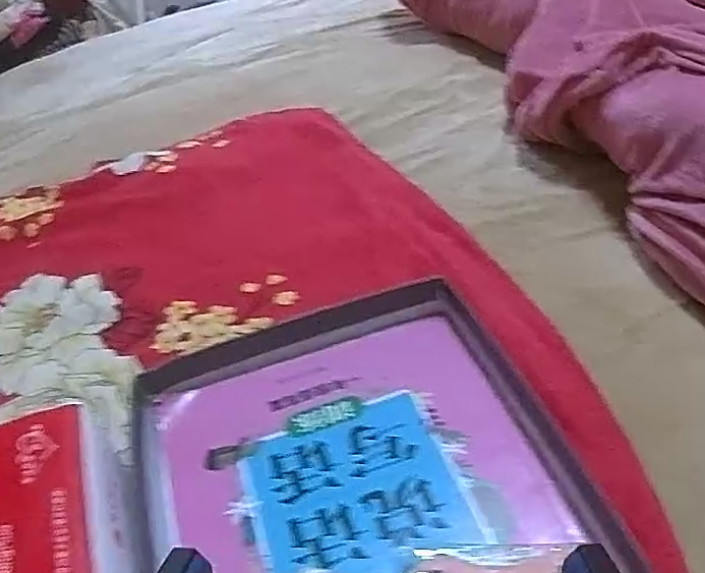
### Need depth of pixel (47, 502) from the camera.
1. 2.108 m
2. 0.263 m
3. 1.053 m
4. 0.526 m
2

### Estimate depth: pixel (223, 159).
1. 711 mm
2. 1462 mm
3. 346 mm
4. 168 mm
1

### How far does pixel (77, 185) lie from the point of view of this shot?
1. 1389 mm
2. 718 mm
2

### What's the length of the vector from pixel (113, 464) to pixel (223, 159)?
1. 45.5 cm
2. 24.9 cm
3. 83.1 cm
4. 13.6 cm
1

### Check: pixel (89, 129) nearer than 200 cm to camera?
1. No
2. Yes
2

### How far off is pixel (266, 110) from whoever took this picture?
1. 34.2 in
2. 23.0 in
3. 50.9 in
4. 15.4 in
1

